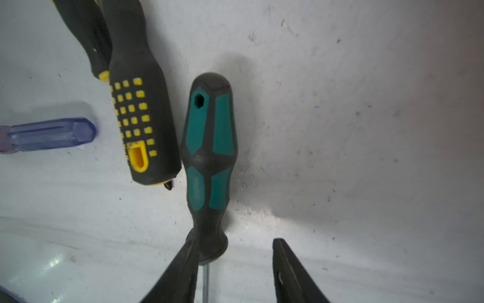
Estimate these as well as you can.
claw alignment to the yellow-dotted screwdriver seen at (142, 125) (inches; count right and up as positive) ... [-1.9, +2.4]
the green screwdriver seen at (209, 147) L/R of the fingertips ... left
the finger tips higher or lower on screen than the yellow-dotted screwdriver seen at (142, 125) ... lower
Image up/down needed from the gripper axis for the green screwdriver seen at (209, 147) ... up
